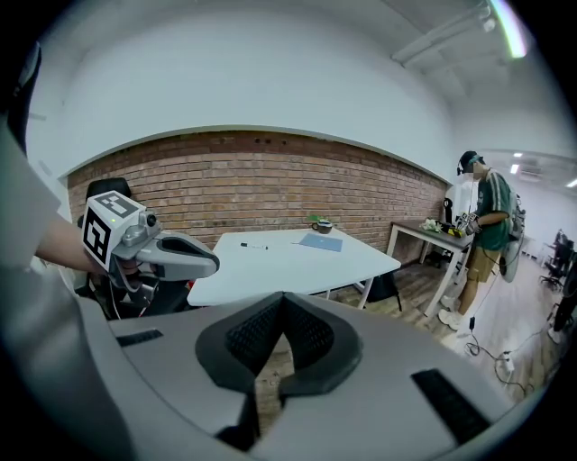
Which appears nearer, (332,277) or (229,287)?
(229,287)

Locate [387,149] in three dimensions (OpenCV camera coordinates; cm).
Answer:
(90.3, -68.5, 95.4)

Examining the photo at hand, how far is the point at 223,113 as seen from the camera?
660 mm

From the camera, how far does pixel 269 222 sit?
1036 mm

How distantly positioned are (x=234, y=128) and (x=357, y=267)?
1031 mm

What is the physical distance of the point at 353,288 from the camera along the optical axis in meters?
1.393

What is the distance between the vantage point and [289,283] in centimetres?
41.3

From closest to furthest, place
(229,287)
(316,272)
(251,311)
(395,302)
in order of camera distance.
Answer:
(251,311), (229,287), (316,272), (395,302)

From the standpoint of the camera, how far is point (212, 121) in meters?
0.658

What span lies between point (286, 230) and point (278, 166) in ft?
1.560

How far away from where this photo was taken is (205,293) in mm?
340

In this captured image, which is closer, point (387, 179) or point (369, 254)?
point (369, 254)

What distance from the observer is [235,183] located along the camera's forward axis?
91.2cm

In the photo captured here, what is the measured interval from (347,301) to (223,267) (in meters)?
1.290

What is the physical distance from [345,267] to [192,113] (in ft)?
3.959

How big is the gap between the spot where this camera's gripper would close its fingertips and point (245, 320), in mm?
45

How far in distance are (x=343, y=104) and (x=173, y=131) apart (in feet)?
3.989

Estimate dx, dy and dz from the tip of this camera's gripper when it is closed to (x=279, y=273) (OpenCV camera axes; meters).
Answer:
(-0.016, 0.110, 0.356)

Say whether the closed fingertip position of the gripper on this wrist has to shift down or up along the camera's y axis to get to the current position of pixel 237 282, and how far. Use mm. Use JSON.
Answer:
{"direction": "down", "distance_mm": 123}

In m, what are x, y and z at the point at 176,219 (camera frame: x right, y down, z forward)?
(-0.826, -0.057, 0.869)

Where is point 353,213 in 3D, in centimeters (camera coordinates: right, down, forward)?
(63.4, -12.1, 118.9)

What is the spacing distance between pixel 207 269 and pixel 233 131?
39.80 inches

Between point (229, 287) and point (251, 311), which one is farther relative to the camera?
point (229, 287)

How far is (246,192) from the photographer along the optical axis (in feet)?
3.100

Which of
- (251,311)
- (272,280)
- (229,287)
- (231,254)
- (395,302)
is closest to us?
(251,311)

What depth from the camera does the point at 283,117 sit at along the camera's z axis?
74.4cm

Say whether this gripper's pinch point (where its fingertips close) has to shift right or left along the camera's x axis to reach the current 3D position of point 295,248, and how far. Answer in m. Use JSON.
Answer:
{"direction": "right", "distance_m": 0.054}
